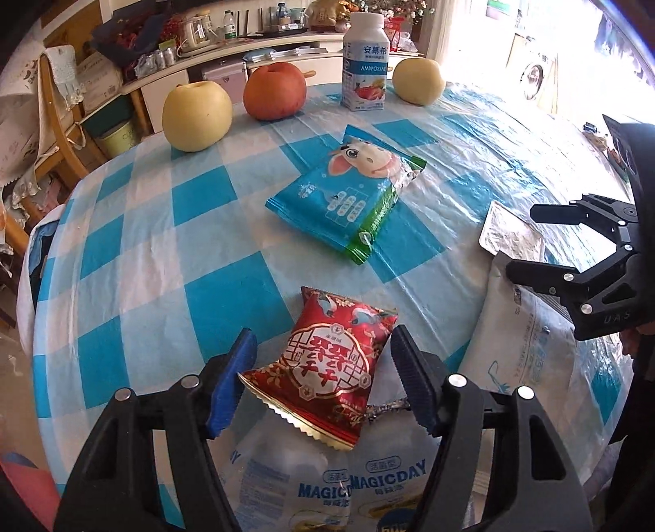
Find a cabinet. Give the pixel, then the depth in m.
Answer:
(262, 61), 0.928 m

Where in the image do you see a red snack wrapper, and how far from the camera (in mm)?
(334, 360), 95 mm

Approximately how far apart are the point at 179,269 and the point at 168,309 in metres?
0.030

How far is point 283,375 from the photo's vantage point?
9.1cm

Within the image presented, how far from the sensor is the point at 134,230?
170 millimetres

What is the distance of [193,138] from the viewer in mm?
202

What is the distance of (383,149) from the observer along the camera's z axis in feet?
0.586

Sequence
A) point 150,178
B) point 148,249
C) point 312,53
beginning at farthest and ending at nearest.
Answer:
1. point 312,53
2. point 150,178
3. point 148,249

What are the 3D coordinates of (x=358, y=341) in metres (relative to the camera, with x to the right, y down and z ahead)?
(0.015, 0.032, 0.104)

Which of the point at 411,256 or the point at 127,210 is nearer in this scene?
the point at 411,256

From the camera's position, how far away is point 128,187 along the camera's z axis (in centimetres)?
20.5

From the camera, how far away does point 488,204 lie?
0.187 metres

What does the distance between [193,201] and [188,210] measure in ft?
0.036

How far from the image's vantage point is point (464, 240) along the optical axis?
0.536 ft

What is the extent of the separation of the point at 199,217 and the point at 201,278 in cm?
5.6

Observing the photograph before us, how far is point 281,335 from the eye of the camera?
0.129 meters

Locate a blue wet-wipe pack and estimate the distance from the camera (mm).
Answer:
[348, 201], 156 mm

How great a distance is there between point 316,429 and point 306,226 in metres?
0.114

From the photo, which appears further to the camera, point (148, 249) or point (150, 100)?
point (150, 100)

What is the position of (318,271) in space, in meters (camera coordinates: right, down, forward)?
(-0.003, 0.003, 0.149)
